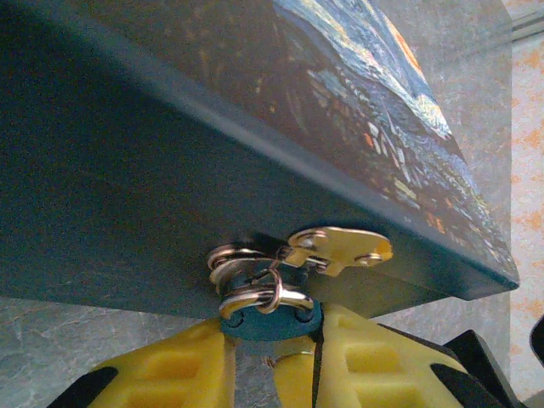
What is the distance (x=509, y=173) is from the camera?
524 mm

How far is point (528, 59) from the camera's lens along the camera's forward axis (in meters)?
0.586

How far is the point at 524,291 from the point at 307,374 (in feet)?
1.988

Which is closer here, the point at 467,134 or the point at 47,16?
the point at 47,16

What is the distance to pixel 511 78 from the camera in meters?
0.548

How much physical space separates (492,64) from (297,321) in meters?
0.563

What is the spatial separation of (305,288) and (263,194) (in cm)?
4.5

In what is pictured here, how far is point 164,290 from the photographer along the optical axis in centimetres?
10.0

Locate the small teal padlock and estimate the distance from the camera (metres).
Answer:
[268,321], 0.082 metres

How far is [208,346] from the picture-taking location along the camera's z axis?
7.3 cm

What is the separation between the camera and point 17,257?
0.252 ft

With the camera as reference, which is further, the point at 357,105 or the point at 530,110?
the point at 530,110

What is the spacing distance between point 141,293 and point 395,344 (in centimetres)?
7.3

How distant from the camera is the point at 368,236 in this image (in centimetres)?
6.5

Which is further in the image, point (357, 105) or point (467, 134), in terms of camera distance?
point (467, 134)

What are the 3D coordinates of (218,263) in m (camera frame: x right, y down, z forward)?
(-0.011, 0.013, 0.076)

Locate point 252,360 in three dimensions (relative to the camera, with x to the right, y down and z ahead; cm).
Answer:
(-0.9, 8.6, 18.3)

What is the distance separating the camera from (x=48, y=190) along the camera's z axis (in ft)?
0.186
